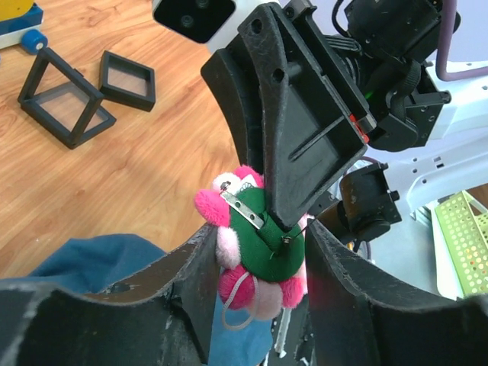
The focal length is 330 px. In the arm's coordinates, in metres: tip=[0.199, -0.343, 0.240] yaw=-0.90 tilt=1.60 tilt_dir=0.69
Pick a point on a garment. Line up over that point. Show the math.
Garment: pixel (91, 262)
Spot straight below the gripper: (264, 224)
Error right in the image: about -0.053 m
Error up in the image: about 0.032 m (measured in the arm's xy plane; from this camera angle, the point appears below the landing spot)
Image right, in the arm's axes = (cos(yaw), sin(yaw)) = (cos(-0.90), sin(-0.90)) = (0.622, -0.783)
Image up, in the arm's axes = (-sin(yaw), cos(yaw)) = (0.783, 0.622)
Move = error right * image right + error up * image up = -0.053 * (0.622, -0.783) + 0.032 * (0.783, 0.622) = (-0.008, 0.061) m
Goal = tip + move = (0.199, -0.343) + (-0.008, 0.061) = (0.191, -0.282) m
Distance to move = sqrt((-0.008)^2 + 0.061^2) = 0.062 m
Lined up to begin with (within 0.02 m)? 0.062 >= 0.02, so no
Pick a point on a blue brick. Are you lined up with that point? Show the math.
Blue brick: pixel (20, 23)
Spot straight below the gripper: (264, 224)
Error right in the image: about -0.209 m
Error up in the image: about 0.287 m
Image right, in the arm's axes = (cos(yaw), sin(yaw)) = (cos(-0.90), sin(-0.90)) = (0.622, -0.783)
Image up, in the arm's axes = (-sin(yaw), cos(yaw)) = (0.783, 0.622)
Move = error right * image right + error up * image up = -0.209 * (0.622, -0.783) + 0.287 * (0.783, 0.622) = (0.095, 0.342) m
Goal = tip + move = (0.199, -0.343) + (0.095, 0.342) = (0.294, -0.001) m
Distance to move = sqrt(0.095^2 + 0.342^2) = 0.355 m
Lined up (within 0.02 m)? 0.355 >= 0.02, so no
